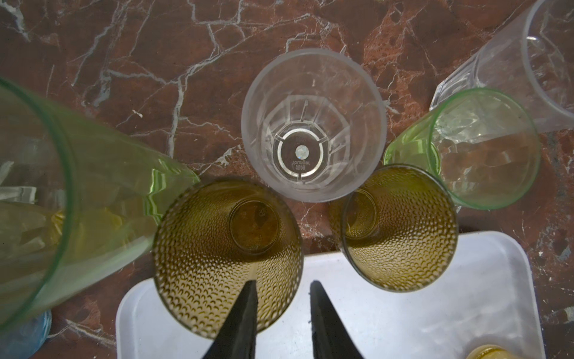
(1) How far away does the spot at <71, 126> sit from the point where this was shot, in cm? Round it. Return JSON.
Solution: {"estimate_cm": 7}
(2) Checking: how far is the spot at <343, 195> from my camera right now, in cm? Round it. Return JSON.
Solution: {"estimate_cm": 11}
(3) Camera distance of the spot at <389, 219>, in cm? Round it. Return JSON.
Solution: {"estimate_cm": 18}
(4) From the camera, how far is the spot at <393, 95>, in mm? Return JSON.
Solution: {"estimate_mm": 212}
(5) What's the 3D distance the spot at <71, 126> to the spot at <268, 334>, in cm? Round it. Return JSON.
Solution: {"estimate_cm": 21}
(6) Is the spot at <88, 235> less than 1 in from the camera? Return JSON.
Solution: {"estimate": false}
